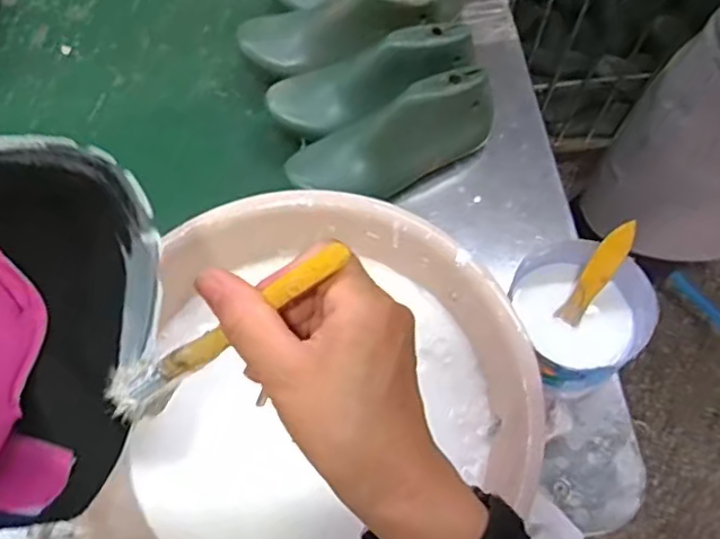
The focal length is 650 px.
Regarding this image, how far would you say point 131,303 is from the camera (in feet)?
1.17

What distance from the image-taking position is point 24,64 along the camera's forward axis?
2.473 feet

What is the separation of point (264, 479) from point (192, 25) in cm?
54.3

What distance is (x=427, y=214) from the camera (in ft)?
2.10

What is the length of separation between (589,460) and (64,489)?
0.40m

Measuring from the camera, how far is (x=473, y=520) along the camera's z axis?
0.27 m

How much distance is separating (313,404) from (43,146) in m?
0.17

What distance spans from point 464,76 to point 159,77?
1.143 feet

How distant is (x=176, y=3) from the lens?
78.4cm

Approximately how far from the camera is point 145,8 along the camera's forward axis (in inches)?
30.82

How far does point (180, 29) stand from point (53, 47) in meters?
0.15

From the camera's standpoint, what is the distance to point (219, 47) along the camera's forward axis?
2.456 ft

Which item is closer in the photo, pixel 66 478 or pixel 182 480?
pixel 66 478

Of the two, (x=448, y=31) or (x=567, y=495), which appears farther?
(x=448, y=31)

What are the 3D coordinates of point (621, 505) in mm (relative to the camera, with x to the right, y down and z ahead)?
(206, 187, 505)

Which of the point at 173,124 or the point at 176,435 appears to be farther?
the point at 173,124

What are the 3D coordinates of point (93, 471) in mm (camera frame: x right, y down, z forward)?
(-129, 98, 310)

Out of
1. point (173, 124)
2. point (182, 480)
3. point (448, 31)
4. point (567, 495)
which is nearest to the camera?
point (182, 480)

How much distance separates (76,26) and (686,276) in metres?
1.26

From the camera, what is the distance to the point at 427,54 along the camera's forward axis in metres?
0.62

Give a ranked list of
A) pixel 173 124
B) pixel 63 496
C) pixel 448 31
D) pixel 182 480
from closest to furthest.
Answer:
1. pixel 63 496
2. pixel 182 480
3. pixel 448 31
4. pixel 173 124

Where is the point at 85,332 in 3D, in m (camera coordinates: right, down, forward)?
(-0.142, 0.033, 0.336)

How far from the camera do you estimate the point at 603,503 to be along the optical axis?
1.663ft
